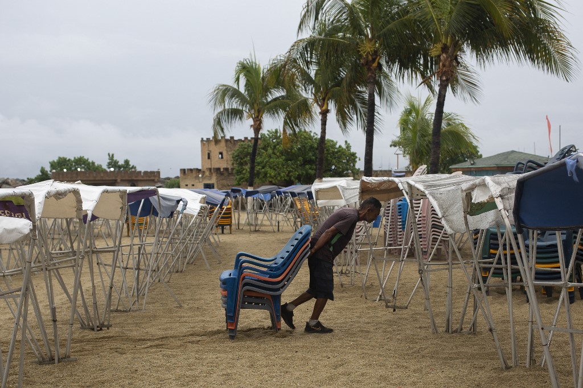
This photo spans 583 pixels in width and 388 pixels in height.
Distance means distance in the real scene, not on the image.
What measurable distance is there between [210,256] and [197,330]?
7.65 meters

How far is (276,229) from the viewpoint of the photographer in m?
21.1

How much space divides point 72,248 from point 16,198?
1800 mm

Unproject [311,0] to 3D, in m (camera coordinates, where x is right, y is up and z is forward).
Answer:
(0.48, 4.74, 14.45)

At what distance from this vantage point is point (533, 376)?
395 centimetres

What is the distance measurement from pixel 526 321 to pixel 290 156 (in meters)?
36.3

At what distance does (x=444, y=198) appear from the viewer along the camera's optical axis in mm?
4426

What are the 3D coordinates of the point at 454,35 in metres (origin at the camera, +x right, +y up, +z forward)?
(3.30, 3.22, 11.96)

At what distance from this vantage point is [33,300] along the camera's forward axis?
13.3 feet

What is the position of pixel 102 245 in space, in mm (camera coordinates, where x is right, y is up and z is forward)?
(-4879, -1328, 15188)

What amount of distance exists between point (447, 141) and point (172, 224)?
54.9 ft

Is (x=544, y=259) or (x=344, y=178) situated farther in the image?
(x=344, y=178)

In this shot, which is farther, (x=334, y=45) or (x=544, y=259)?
(x=334, y=45)

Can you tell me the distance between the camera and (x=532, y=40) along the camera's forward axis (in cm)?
1167

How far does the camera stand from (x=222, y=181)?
50062 millimetres

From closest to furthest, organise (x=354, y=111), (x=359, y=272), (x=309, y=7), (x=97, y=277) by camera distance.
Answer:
(x=359, y=272) < (x=97, y=277) < (x=309, y=7) < (x=354, y=111)

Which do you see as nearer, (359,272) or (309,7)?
(359,272)

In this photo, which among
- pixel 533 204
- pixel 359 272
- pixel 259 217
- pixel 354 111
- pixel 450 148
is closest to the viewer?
pixel 533 204

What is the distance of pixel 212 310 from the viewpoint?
22.2 feet

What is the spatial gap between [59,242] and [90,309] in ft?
15.0

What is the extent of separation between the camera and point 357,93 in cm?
1738

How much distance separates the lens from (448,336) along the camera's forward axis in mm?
5211

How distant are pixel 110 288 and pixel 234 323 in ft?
4.34
